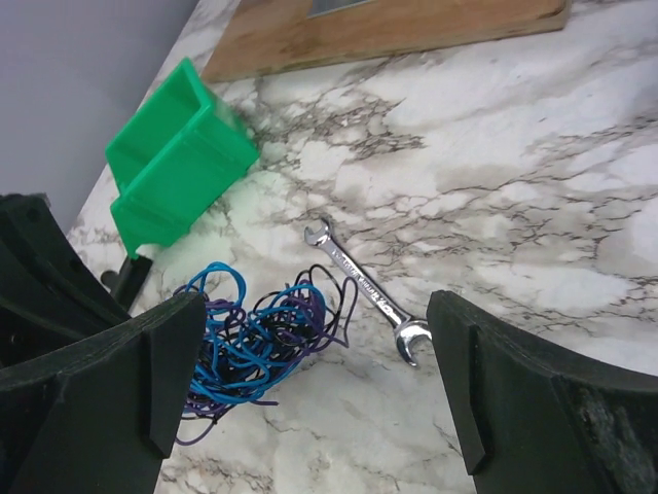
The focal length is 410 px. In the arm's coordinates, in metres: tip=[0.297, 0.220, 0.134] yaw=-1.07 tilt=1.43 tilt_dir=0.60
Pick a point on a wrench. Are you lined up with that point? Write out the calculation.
Wrench: at (409, 328)
Going straight down, the gripper lands at: (430, 368)
Offset right in the image ≈ -0.008 m
Offset up in the image ≈ 0.025 m
Image right, in the arm's axes = (cos(yaw), sin(yaw)) = (cos(-1.07), sin(-1.07)) = (0.480, -0.877)
Image up, in the arm's axes = (-sin(yaw), cos(yaw)) = (0.877, 0.480)
Move = offset right × image right + offset up × image up = -0.008 × (0.480, -0.877) + 0.025 × (0.877, 0.480) = (0.018, 0.019) m
Target = tip + move = (0.297, 0.220) + (0.018, 0.019) = (0.315, 0.239) m
Distance to move = √(0.018² + 0.019²) = 0.026 m
Lined up (within 0.02 m)? 0.026 ≥ 0.02, so no
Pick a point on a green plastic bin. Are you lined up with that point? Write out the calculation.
Green plastic bin: at (183, 148)
Going straight down, the gripper lands at: (430, 368)
Offset right in the image ≈ -0.174 m
Offset up in the image ≈ 0.202 m
Image right, in the arm's axes = (cos(yaw), sin(yaw)) = (cos(-1.07), sin(-1.07)) = (0.480, -0.877)
Image up, in the arm's axes = (-sin(yaw), cos(yaw)) = (0.877, 0.480)
Move = offset right × image right + offset up × image up = -0.174 × (0.480, -0.877) + 0.202 × (0.877, 0.480) = (0.094, 0.250) m
Target = tip + move = (0.297, 0.220) + (0.094, 0.250) = (0.391, 0.470) m
Distance to move = √(0.094² + 0.250²) = 0.267 m
Lined up (within 0.02 m)? 0.267 ≥ 0.02, so no
